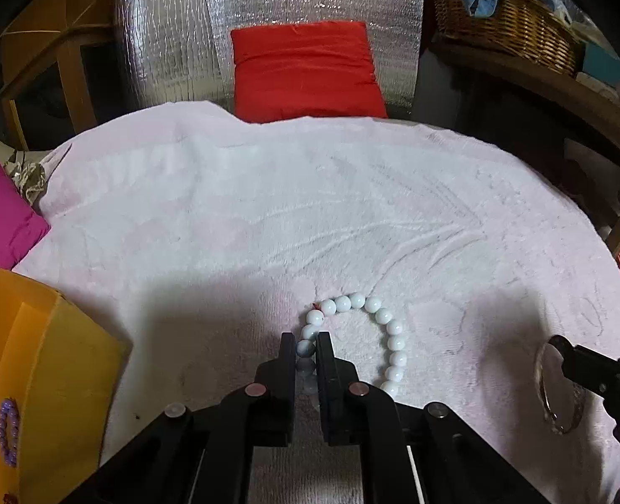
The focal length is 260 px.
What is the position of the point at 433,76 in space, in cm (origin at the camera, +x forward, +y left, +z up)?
(69.2, -44.8, 64.2)

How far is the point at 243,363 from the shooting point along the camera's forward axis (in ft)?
0.413

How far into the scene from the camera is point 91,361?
0.090m

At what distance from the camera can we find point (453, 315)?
0.142m

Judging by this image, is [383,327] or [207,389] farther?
[383,327]

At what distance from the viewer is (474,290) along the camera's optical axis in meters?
0.155

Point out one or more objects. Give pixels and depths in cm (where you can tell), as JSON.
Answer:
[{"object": "white bead bracelet", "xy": [386, 338]}, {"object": "pink textured towel", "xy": [302, 221], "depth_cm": 20.9}]

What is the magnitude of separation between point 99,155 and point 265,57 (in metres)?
0.489

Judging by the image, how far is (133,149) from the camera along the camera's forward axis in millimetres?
341

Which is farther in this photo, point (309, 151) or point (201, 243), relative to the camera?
point (309, 151)

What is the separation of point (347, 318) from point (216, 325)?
7.8cm

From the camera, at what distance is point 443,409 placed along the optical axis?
0.199 ft

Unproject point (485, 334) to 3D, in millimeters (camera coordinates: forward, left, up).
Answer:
(131, -113, -49)

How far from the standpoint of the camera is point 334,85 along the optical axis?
557 millimetres

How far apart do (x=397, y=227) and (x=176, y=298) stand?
17.6 cm

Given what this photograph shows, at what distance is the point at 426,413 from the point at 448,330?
0.291 ft

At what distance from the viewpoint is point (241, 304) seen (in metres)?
0.152

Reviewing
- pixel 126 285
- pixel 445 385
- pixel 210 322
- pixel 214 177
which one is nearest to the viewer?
pixel 445 385
